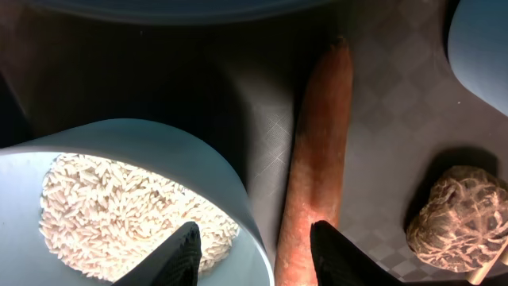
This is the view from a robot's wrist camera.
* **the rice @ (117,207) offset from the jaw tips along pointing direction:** 2.2 centimeters
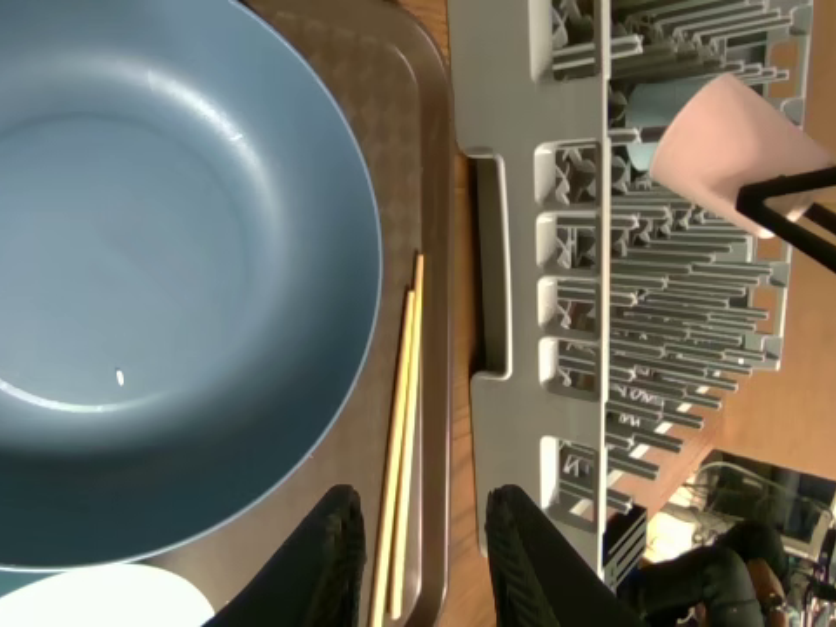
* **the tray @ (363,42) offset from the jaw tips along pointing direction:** 26.0 centimeters
